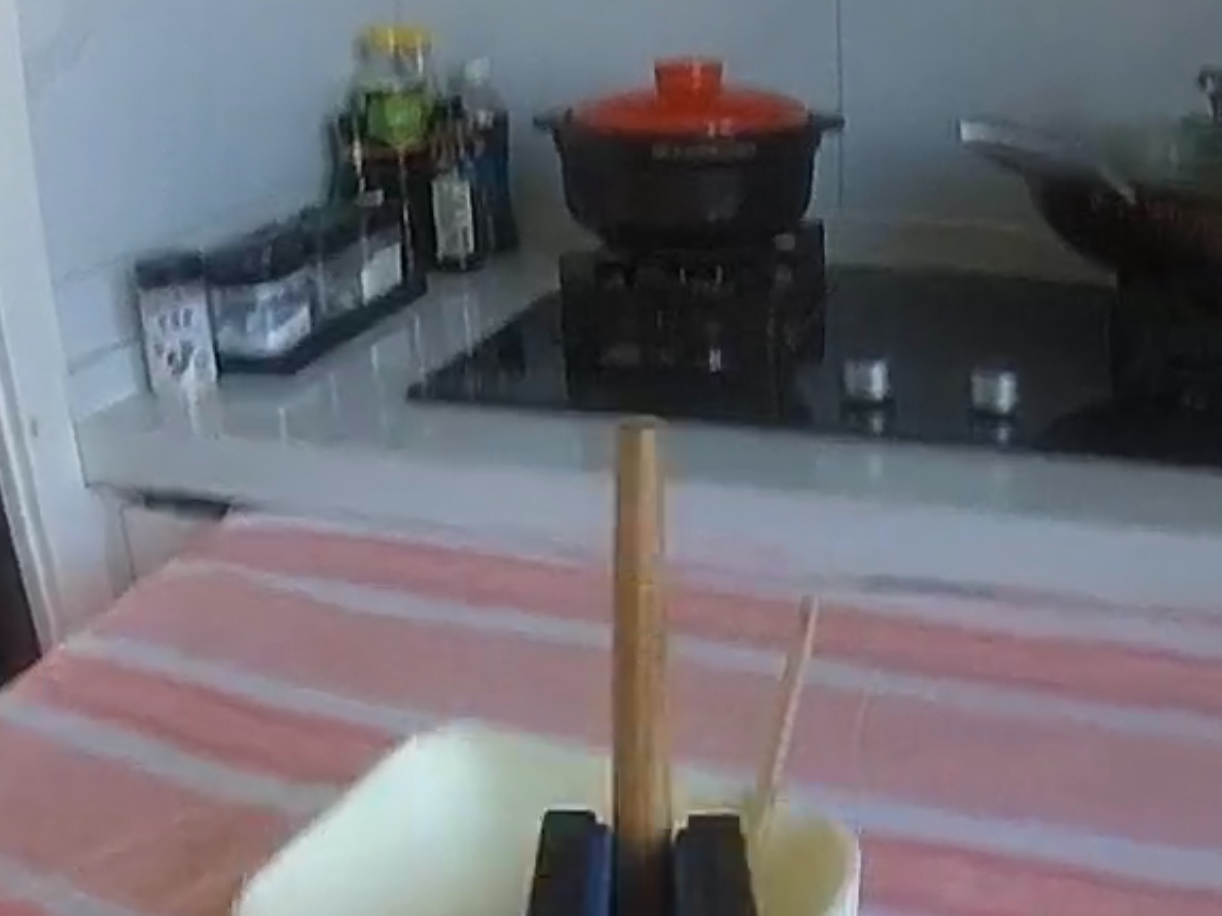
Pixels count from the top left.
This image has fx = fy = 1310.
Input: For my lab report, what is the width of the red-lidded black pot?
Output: 20.3 cm
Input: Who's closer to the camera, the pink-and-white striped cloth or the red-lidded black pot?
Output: the pink-and-white striped cloth
